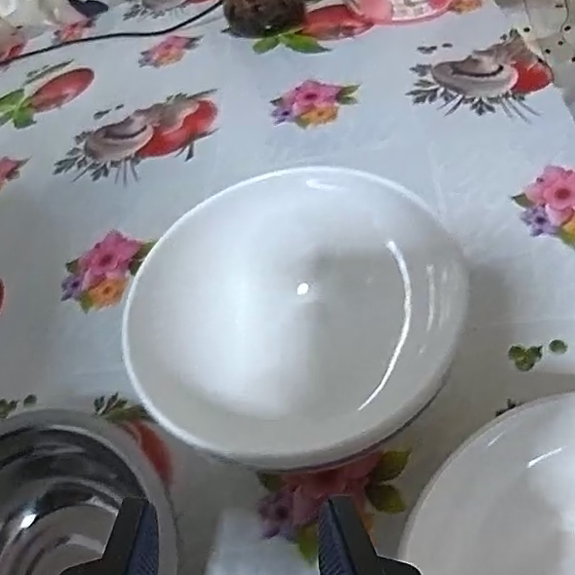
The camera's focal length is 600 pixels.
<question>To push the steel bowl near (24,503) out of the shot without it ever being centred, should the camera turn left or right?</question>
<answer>right</answer>
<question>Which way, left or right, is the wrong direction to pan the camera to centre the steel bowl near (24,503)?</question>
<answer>right</answer>
